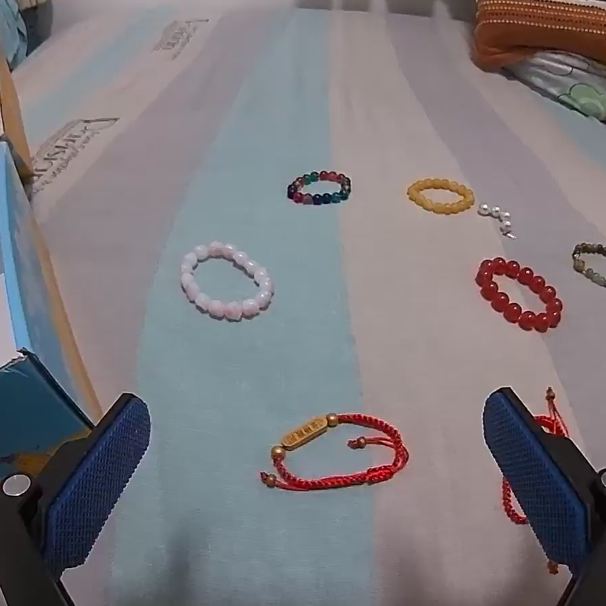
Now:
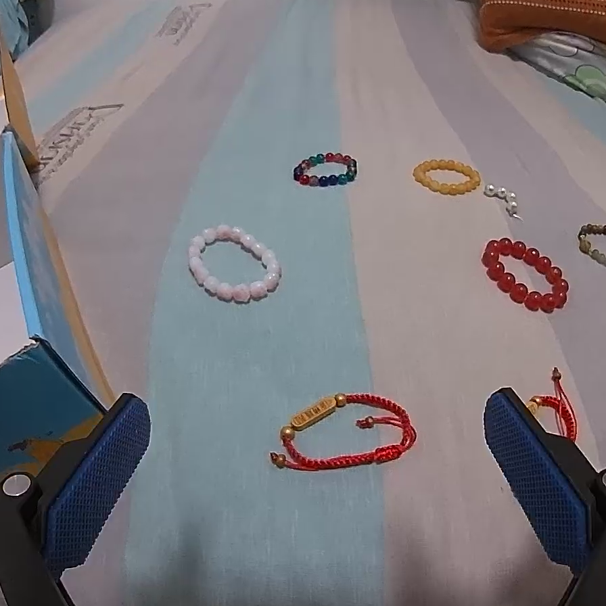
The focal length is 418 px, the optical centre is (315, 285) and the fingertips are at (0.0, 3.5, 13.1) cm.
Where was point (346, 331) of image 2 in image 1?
[337, 348]
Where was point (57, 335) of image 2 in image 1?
[46, 348]
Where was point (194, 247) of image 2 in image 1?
[186, 264]
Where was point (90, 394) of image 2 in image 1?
[78, 409]
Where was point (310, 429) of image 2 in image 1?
[301, 449]
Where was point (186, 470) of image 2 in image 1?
[175, 486]
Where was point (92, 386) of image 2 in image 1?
[81, 401]
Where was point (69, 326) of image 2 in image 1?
[58, 339]
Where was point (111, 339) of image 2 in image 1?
[101, 353]
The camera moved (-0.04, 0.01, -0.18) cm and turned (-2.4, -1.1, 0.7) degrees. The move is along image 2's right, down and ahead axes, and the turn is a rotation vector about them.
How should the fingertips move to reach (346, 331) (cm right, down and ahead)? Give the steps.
In image 1: (337, 348)
Lens distortion: small
Without the rotation = (337, 348) rotated by (2.4, 1.1, -0.7) degrees = (346, 330)
Disparity in y = 330 - 331 = -1 px, too small to triangulate
Depth by eye ≈ 27.8 cm
Right of the camera = (x - centre x) · depth / focal length = (346 - 315) · 27.8 / 418 = 2.1 cm
Down from the camera = (y - centre y) · depth / focal length = (331 - 285) · 27.8 / 418 = 3.1 cm
From the fingertips = (right, down, depth) - fingertips = (2.1, 3.1, 27.8) - (0.0, 3.5, 13.1) = (2.1, -0.4, 14.7) cm
Would the fingertips close on that exact spot? no
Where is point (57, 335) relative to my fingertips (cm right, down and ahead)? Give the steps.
In image 1: (46, 348)
Lens distortion: too large to triangulate
Depth by eye ≈ 16.1 cm
Right of the camera ≈ -11.6 cm
Down from the camera ≈ 2.2 cm
From the fingertips = (right, down, depth) - fingertips = (-11.6, 2.2, 16.1) - (0.0, 3.5, 13.1) = (-11.6, -1.3, 3.0) cm
Would the fingertips close on that exact spot? no
